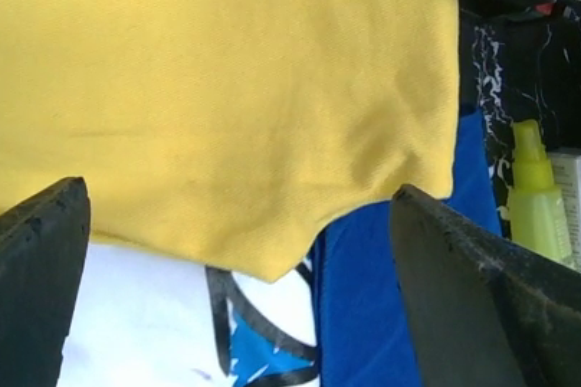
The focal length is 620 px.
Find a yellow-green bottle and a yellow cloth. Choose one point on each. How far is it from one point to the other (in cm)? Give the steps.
Yellow-green bottle: pixel (534, 194), depth ≈ 37.7 cm
Yellow cloth: pixel (120, 17), depth ≈ 25.8 cm
Gap across the image ≈ 24.4 cm
Depth gap = 37.7 - 25.8 = 11.9 cm
Distance = √(gap across the image² + depth gap²) = √(24.4² + 11.9²) = 27.1 cm
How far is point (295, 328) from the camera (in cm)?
30.4
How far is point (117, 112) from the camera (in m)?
0.255
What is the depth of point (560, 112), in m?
0.426
